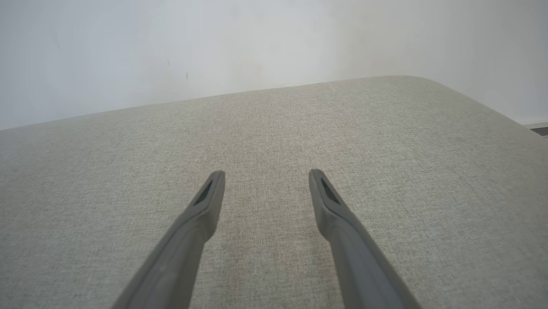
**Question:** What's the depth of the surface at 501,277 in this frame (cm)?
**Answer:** 10.9 cm

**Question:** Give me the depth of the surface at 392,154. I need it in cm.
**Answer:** 19.0 cm

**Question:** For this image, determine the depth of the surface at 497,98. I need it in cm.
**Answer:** 59.1 cm

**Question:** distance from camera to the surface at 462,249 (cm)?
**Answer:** 12.3 cm

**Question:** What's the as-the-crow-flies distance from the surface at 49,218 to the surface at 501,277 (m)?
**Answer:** 0.320 m

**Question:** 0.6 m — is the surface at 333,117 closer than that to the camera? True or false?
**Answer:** True

